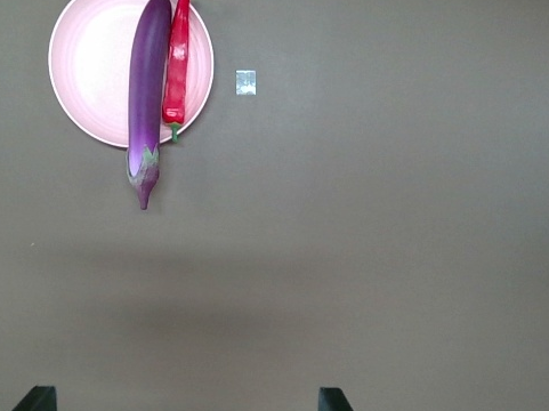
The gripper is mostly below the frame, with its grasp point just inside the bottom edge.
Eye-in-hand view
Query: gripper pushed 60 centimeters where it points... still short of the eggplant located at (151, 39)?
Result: No.
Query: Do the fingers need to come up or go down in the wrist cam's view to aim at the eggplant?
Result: up
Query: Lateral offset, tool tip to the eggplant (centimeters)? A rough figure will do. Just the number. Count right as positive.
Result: -6
